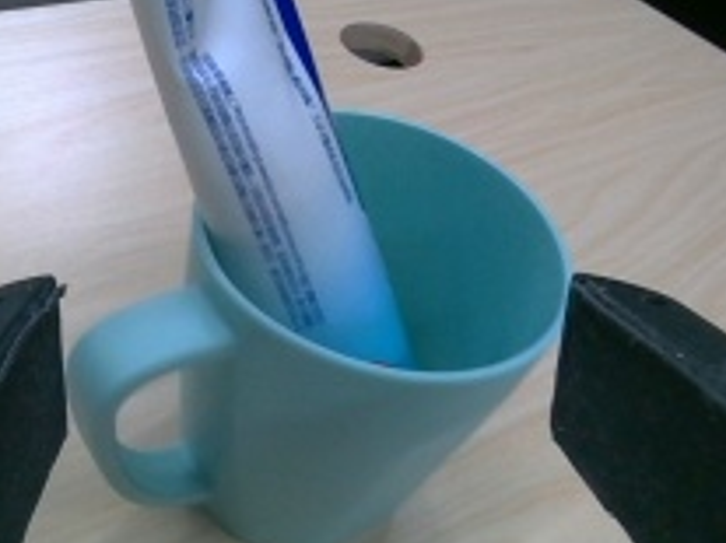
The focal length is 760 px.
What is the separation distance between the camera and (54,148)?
1.015 ft

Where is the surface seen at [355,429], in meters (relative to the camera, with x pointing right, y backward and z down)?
(-0.002, -0.156, 0.032)

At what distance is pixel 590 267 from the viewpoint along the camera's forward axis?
353mm

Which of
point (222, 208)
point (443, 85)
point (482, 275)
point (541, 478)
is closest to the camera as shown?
point (222, 208)

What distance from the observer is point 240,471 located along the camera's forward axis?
18.4 centimetres

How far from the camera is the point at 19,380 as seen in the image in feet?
0.255

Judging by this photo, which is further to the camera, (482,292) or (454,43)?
(454,43)

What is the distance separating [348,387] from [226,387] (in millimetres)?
33

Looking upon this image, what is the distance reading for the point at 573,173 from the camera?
0.405m

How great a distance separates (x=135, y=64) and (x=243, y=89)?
0.251 metres

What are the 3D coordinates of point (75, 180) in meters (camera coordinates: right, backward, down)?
(-0.118, -0.300, -0.038)

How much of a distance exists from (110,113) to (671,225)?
0.273m

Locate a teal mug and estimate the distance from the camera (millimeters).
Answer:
[370, 401], 148 millimeters

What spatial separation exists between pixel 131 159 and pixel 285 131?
190 mm

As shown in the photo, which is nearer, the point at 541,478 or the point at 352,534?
the point at 352,534

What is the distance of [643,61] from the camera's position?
1.708 feet

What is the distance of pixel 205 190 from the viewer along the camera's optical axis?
0.153 metres

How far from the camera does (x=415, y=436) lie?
0.530 feet
